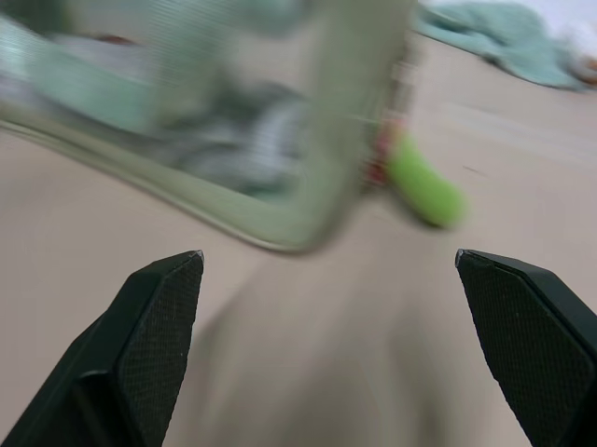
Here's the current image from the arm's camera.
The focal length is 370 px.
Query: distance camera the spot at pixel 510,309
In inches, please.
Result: Its depth is about 3.0 in.
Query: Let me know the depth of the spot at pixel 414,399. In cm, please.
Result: The depth is 12.8 cm.
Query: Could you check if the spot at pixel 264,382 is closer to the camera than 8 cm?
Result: No
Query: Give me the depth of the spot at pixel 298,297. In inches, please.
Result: It's about 6.3 in away.
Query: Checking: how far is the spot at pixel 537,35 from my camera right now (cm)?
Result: Roughly 44.3 cm.
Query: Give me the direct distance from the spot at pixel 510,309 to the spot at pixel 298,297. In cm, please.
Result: Looks like 9.4 cm.
